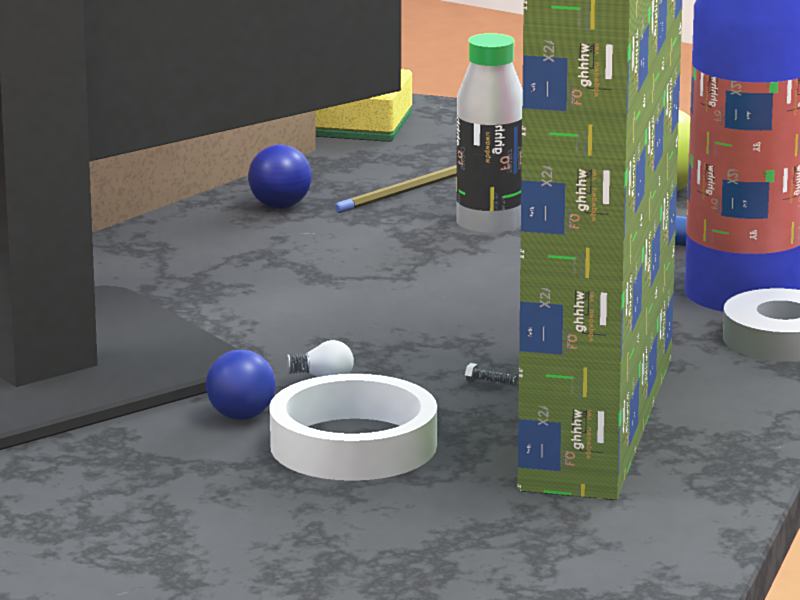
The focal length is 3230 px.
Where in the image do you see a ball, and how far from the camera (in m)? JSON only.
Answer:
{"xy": [240, 384], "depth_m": 1.825}

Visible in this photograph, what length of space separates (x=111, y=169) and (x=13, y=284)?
0.301 m

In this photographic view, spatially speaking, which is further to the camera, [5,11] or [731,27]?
[731,27]

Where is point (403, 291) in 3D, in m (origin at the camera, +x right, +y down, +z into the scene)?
(0.002, -0.005, 2.034)

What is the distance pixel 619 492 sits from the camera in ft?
5.744

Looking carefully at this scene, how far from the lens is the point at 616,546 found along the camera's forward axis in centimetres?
169.3

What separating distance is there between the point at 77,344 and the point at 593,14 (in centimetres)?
40.9

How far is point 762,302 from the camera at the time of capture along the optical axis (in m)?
1.964

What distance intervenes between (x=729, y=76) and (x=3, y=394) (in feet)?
1.558

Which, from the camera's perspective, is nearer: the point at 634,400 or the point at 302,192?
the point at 634,400

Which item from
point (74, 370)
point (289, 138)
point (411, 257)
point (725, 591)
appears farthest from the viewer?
point (289, 138)

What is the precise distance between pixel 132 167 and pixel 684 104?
250.9 centimetres

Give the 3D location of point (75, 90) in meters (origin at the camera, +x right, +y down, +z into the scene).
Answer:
(-0.184, -0.119, 1.830)

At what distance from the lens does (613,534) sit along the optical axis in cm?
170.6

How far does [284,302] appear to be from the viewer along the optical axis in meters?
2.017

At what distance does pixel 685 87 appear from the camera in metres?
4.656

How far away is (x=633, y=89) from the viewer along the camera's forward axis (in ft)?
5.515

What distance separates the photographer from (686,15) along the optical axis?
4.846 metres
